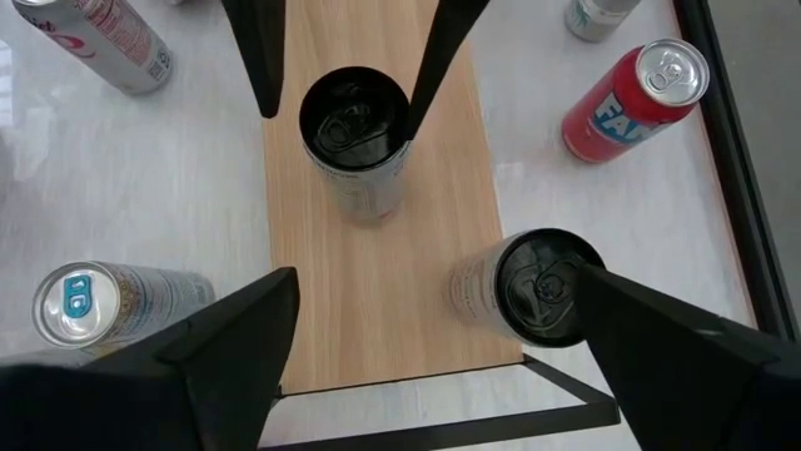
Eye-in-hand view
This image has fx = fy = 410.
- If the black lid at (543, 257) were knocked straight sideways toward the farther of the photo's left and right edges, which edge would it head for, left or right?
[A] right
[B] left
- [B] left
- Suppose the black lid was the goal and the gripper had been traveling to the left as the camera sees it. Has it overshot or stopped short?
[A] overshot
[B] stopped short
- [A] overshot
